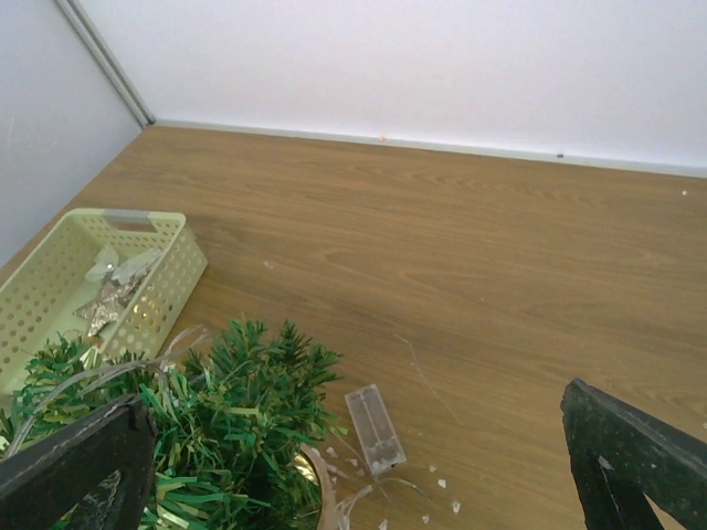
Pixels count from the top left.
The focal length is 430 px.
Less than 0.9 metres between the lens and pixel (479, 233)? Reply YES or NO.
YES
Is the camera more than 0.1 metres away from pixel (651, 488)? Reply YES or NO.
NO
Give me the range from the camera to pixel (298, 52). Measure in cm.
approx. 64.3 centimetres
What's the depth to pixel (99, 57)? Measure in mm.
approx. 805 millimetres
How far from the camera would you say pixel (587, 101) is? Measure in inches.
approx. 20.9 inches
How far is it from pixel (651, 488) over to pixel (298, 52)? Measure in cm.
approx. 68.9 centimetres
